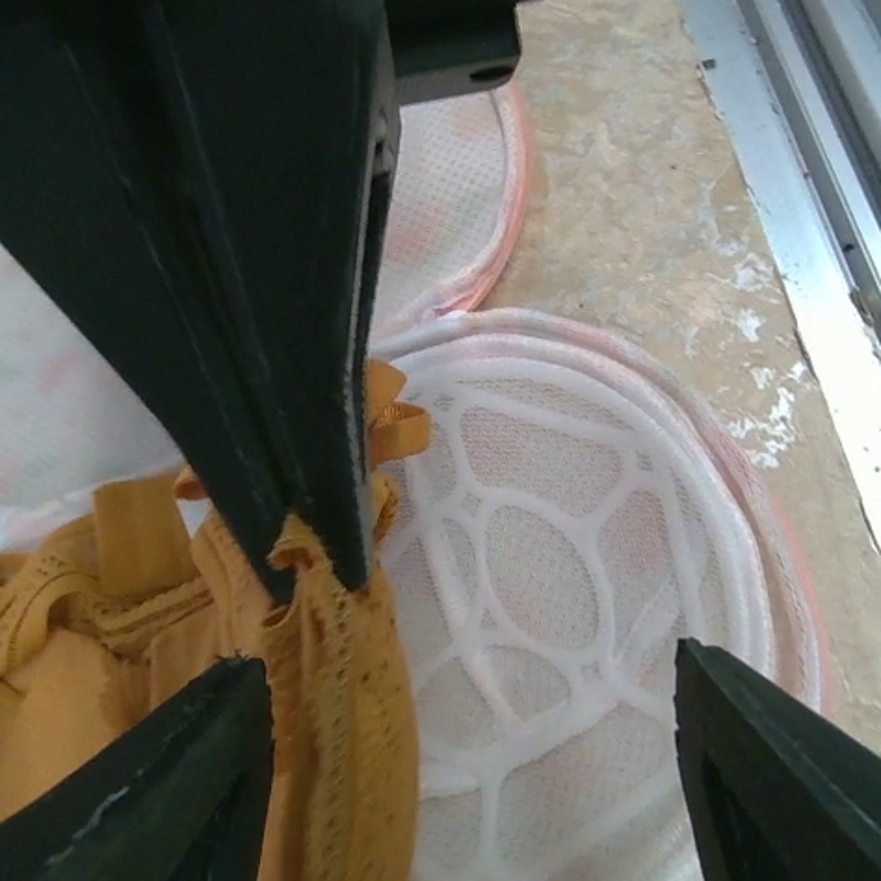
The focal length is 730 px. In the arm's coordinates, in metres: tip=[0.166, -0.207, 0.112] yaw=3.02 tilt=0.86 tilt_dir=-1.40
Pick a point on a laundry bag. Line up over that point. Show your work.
Laundry bag: at (604, 584)
Going straight down, the gripper lands at: (596, 704)
Error right in the image ≈ 0.005 m
Error up in the image ≈ 0.031 m
Image right, in the arm's axes = (cos(yaw), sin(yaw)) = (cos(3.02), sin(3.02)) = (-0.993, 0.121)
Image up, in the arm's axes = (-sin(yaw), cos(yaw)) = (-0.121, -0.993)
Move = error right · image right + error up · image up = 0.005 · (-0.993, 0.121) + 0.031 · (-0.121, -0.993) = (-0.009, -0.030) m
New position = tip + move = (0.166, -0.207) + (-0.009, -0.030) = (0.157, -0.237) m
Distance to move = √((-0.009)² + (-0.030)²) = 0.031 m
Lined up to begin with (within 0.02 m)? 0.031 ≥ 0.02, so no
